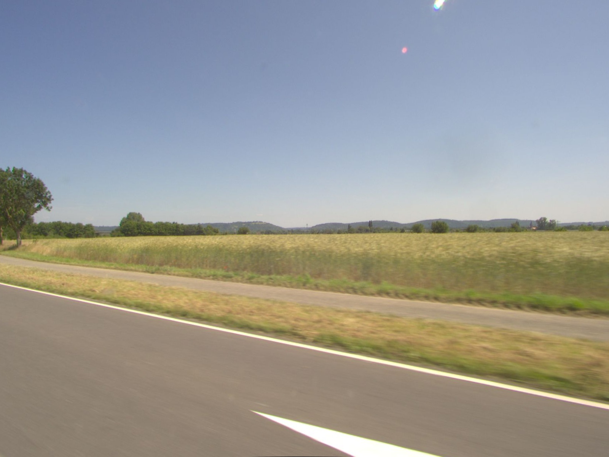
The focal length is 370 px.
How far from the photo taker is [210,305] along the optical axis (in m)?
8.11

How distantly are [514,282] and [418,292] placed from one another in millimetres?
2688

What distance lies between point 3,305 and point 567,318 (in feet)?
40.6

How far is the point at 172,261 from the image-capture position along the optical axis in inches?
776

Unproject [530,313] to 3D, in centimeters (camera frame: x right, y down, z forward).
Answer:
(502, 182, 837)

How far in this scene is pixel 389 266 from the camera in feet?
40.7

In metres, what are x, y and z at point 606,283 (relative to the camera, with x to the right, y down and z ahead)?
(7.49, 1.31, 9.40)

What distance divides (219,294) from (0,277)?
1050 centimetres

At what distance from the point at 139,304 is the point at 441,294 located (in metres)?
7.62

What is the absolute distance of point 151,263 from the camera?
20.7 m

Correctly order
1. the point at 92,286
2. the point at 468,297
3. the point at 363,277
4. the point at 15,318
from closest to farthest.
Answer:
the point at 15,318
the point at 468,297
the point at 92,286
the point at 363,277

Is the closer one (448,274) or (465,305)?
(465,305)

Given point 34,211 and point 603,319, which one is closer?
point 603,319

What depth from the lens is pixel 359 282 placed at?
12.2 metres

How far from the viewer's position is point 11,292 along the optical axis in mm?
10461

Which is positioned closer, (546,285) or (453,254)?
(546,285)

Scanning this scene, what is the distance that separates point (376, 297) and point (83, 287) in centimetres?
879

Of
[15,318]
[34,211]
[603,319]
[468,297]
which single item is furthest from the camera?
[34,211]

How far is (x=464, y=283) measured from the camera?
438 inches

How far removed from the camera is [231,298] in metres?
9.28

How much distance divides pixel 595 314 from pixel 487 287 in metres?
2.73

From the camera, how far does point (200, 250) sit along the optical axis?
61.0ft

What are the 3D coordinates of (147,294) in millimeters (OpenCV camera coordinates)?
(-4163, 1684, 9794)
